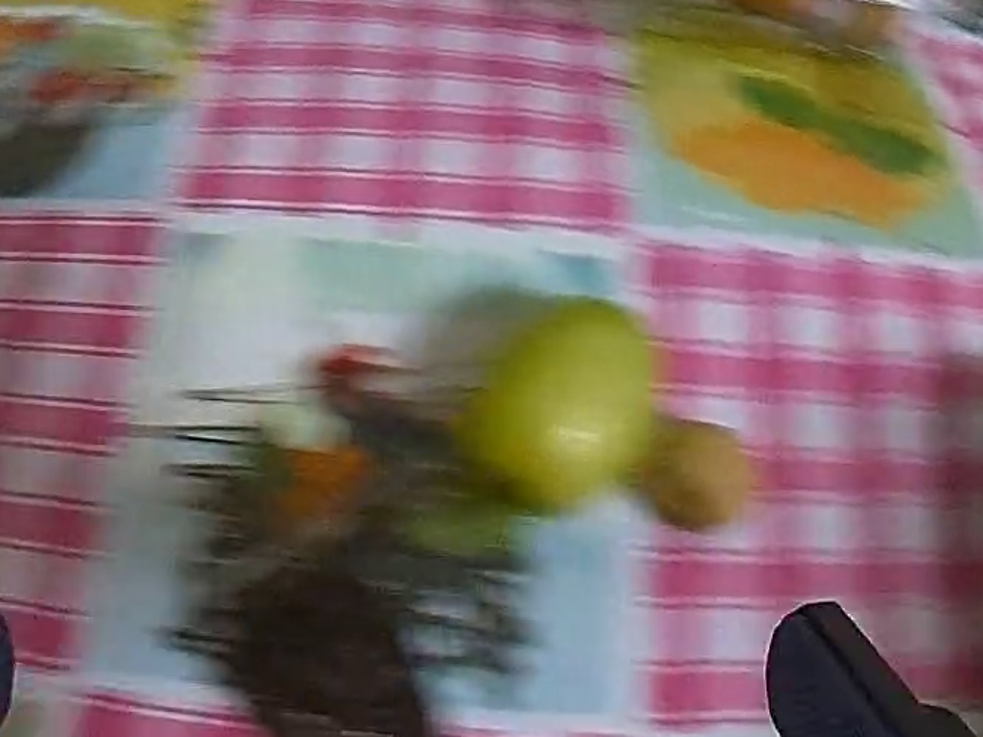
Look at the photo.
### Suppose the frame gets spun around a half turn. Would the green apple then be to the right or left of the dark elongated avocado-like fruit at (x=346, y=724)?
Left

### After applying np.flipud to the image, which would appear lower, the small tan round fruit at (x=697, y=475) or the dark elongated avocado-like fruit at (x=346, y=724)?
The small tan round fruit

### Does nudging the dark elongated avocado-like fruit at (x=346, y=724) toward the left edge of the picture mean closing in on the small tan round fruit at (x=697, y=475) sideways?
No

